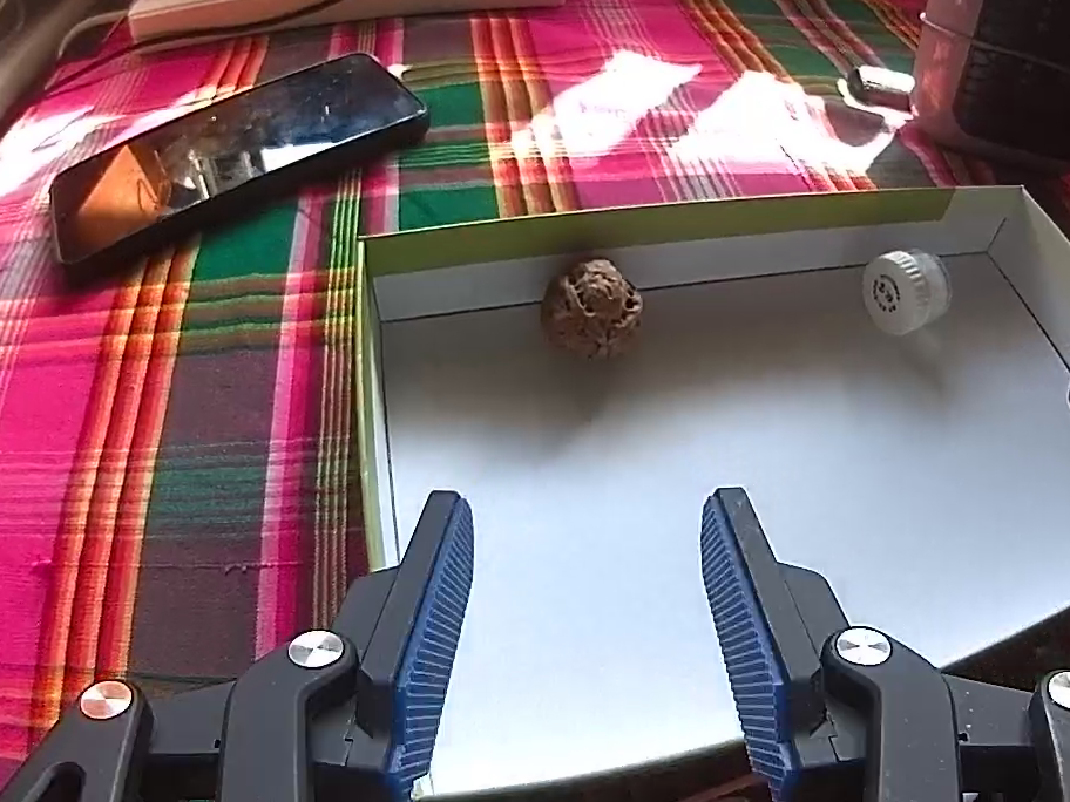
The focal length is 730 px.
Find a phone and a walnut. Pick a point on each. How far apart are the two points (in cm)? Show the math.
Phone: at (239, 157), depth ≈ 25.3 cm
Walnut: at (591, 310), depth ≈ 19.5 cm
Difference across the image ≈ 14.9 cm
Depth difference = 25.3 - 19.5 = 5.8 cm
Distance = √(difference across the image² + depth difference²) = √(14.9² + 5.8²) = 16.0 cm
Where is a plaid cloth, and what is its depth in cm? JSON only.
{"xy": [116, 374], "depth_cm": 19.8}
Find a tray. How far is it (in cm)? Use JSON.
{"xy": [1031, 222], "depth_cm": 23.5}
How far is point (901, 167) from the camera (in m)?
0.30
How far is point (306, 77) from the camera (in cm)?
29.4
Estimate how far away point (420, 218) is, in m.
0.25
